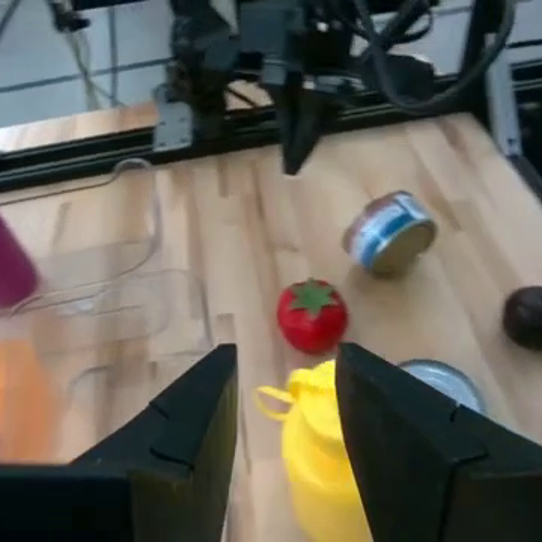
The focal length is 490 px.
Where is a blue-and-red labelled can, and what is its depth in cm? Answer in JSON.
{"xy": [389, 234], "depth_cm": 45.2}
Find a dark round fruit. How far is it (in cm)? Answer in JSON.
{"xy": [539, 309], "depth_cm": 40.7}
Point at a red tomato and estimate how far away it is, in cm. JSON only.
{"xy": [312, 310], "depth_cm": 42.2}
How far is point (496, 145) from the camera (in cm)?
62.4
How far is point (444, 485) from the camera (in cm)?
6.2
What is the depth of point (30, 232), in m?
0.631
